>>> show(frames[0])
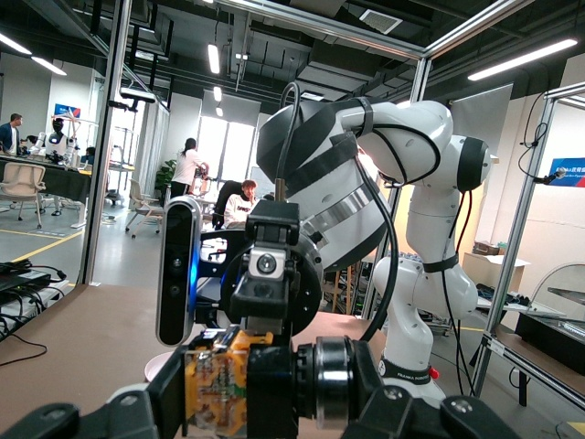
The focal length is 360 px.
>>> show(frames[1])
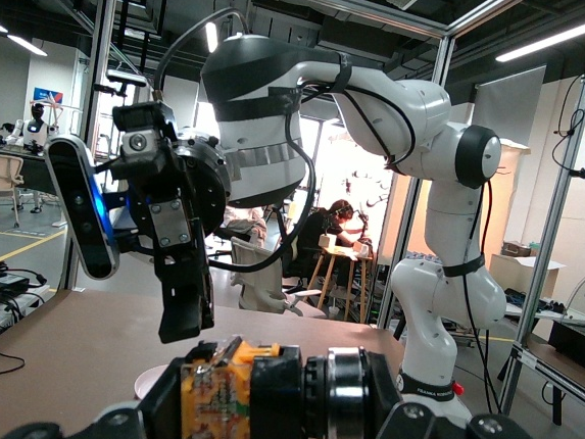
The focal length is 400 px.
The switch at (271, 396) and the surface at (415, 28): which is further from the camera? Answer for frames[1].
The surface at (415, 28).

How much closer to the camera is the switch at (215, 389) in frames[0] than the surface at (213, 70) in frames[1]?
282 mm.

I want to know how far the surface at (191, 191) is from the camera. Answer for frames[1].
324 mm.

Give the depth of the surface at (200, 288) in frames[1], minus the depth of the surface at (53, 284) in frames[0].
-925 mm.

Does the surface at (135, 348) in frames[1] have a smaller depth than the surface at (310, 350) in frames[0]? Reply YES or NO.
NO.

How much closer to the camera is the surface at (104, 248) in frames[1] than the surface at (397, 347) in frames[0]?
563 mm.

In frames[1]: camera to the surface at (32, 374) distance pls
878 mm.

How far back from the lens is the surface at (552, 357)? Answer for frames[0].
1603 mm.

